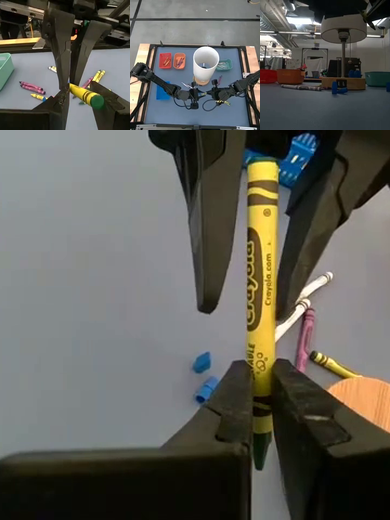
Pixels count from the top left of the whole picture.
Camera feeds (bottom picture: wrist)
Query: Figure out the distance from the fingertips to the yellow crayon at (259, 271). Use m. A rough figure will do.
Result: 0.03m
